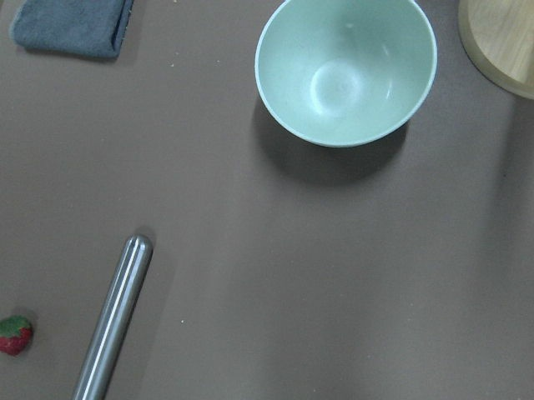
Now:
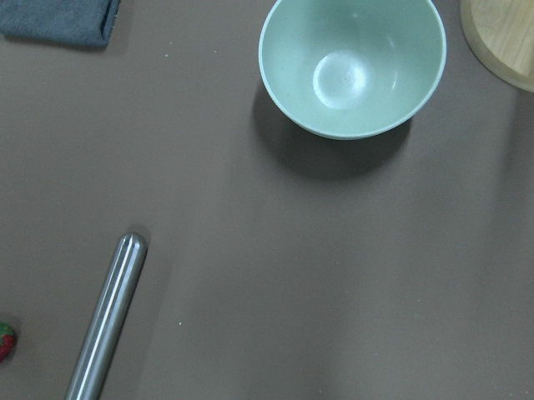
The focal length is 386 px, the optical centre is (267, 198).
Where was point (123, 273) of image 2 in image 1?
[130, 273]
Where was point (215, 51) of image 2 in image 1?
[218, 61]
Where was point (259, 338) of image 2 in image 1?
[256, 337]
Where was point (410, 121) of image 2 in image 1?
[405, 127]
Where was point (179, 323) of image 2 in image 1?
[182, 321]
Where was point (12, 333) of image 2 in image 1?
[29, 327]
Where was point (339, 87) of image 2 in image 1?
[336, 94]
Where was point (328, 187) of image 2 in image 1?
[324, 193]
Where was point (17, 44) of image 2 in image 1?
[36, 56]
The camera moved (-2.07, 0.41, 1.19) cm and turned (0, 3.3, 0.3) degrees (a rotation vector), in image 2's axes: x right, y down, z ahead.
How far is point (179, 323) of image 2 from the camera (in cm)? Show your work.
In image 1: (182, 321)
Lens distortion: small
With the camera's turn undone = (182, 321) rotated by (0, -3.3, -0.3) degrees = (159, 323)
Disparity in x = 159 - 179 = -20 px
Pixels from centre = 159 - 267 = -108 px
Depth = (focal length × move right - pixels from centre × move ahead) / disparity = (386 × (-2.07) - (-108) × 1.19) / (-20) = (-799.02 - (-128.52)) / (-20) = -670.5 / (-20) = 33.5 cm
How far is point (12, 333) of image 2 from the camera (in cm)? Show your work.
In image 1: (29, 327)
Lens distortion: small
With the camera's turn undone = (29, 327) rotated by (0, -3.3, -0.3) degrees = (-2, 333)
Disparity in x = -2 - 12 = -14 px
Pixels from centre = -2 - 267 = -269 px
Depth = (focal length × move right - pixels from centre × move ahead) / disparity = (386 × (-2.07) - (-269) × 1.19) / (-14) = (-799.02 - (-320.11)) / (-14) = -478.91 / (-14) = 34.2 cm
